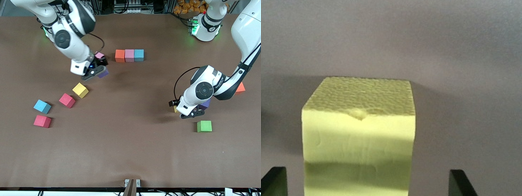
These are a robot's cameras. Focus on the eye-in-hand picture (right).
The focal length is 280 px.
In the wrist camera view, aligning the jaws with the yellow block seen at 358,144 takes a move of 4 millimetres to the left and 30 millimetres up.
